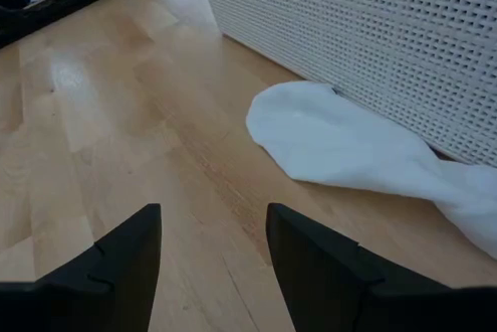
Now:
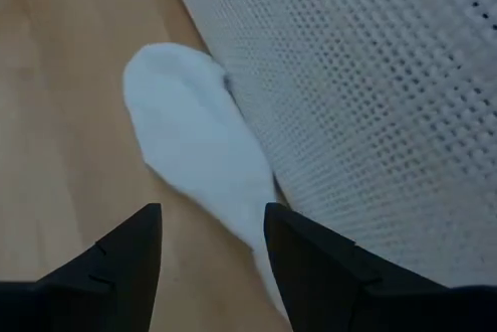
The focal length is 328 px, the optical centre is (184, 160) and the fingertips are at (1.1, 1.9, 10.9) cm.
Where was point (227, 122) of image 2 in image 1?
[353, 118]
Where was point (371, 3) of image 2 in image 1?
out of view
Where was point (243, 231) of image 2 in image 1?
[417, 191]
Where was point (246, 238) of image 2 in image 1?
[421, 194]
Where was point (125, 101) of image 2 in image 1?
[255, 141]
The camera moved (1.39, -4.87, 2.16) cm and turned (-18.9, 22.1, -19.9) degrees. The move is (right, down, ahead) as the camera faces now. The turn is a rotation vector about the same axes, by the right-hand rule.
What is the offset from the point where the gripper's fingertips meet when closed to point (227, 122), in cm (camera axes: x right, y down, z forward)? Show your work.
Match in image 1: (353, 118)
Lens distortion: small
Without the rotation = (353, 118) rotated by (18.9, -22.1, 19.9) degrees = (243, 51)
Shift in y = 51 - 122 = -71 px
Pixels from centre = 51 - 160 = -109 px
Depth = (focal length * move down - pixels from centre * move ahead) / shift = (328 * (-4.87) - (-109) * 2.16) / (-71) = (-1597.36 - (-235.44)) / (-71) = -1361.92 / (-71) = 19.2 cm
Right of the camera = (x - centre x) * depth / focal length = (227 - 184) * 19.2 / 328 = 2.5 cm
Down from the camera = (y - centre y) * depth / focal length = (122 - 160) * 19.2 / 328 = -2.2 cm
Offset = (right, down, depth) - fingertips = (2.5, -2.2, 19.2) - (1.1, 1.9, 10.9) = (1.4, -4.1, 8.3) cm
Between the fingers? no
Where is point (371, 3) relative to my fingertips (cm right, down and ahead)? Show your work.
Match in image 1: out of view, so can't triangulate
Depth ≈ 11.3 cm
Right of the camera ≈ 6.6 cm
Down from the camera ≈ -5.5 cm
Offset = (right, down, depth) - fingertips = (6.6, -5.5, 11.3) - (1.1, 1.9, 10.9) = (5.5, -7.4, 0.4) cm
Between the fingers? no
